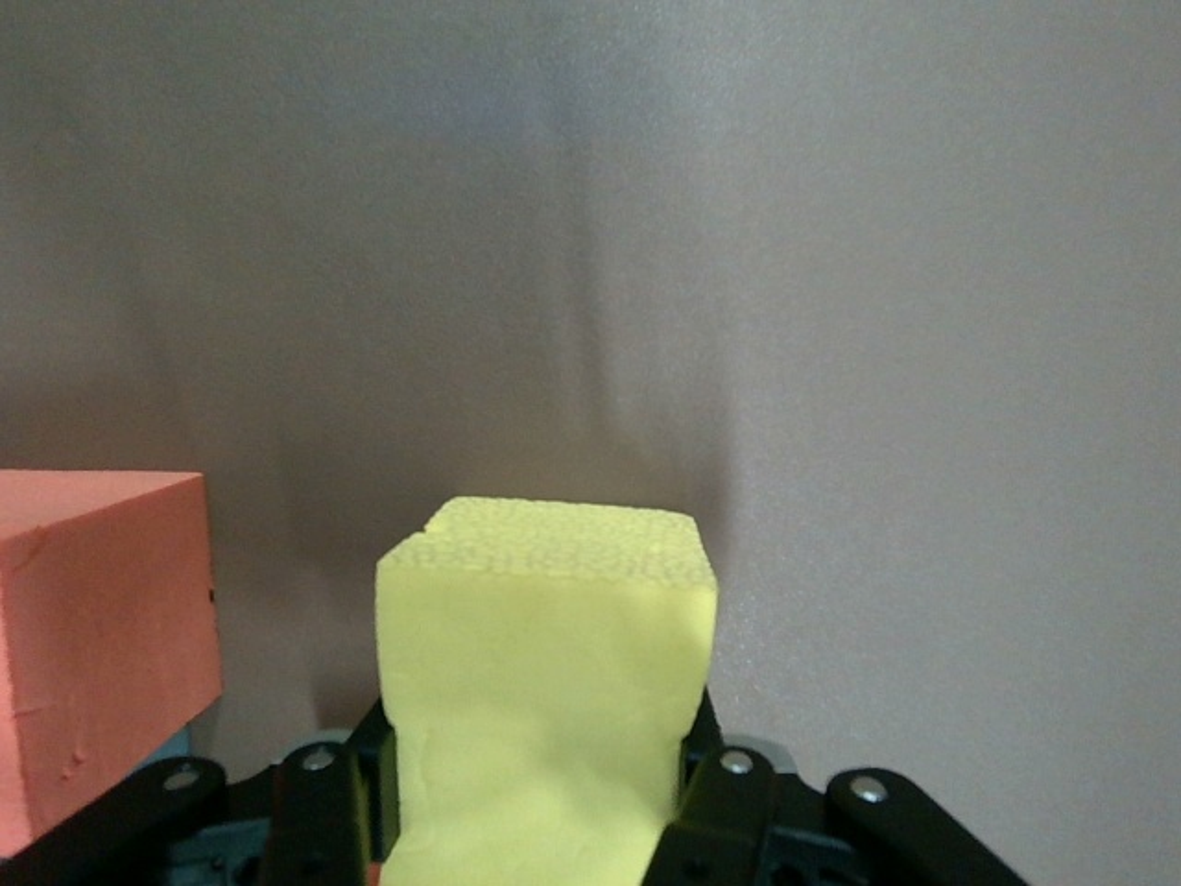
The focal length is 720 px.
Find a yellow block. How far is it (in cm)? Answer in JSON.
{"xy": [547, 626], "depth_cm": 11.8}
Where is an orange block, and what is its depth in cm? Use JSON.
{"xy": [107, 626], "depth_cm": 14.2}
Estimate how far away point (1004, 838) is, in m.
0.19
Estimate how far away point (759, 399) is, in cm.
17.3
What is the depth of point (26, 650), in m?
0.12
